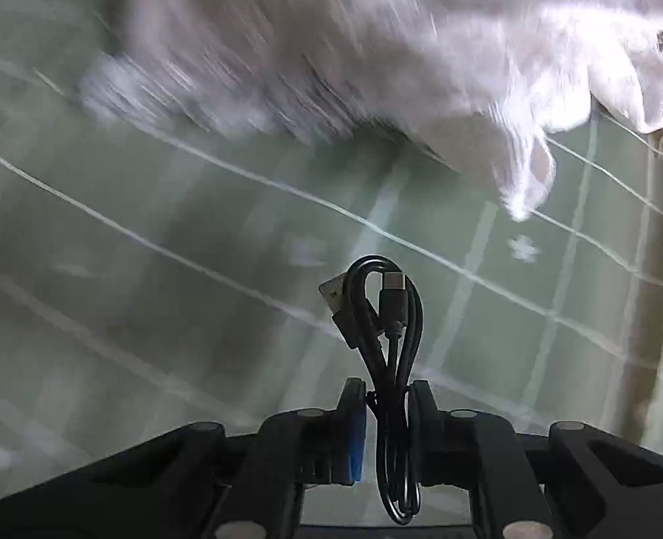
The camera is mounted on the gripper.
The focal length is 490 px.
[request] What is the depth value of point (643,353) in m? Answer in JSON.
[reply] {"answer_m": 0.220}
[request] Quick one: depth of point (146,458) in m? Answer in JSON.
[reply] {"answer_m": 0.077}
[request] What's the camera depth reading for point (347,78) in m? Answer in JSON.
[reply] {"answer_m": 0.196}
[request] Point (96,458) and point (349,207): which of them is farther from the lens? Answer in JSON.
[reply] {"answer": "point (349,207)"}
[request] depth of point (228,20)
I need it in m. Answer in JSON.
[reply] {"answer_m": 0.211}
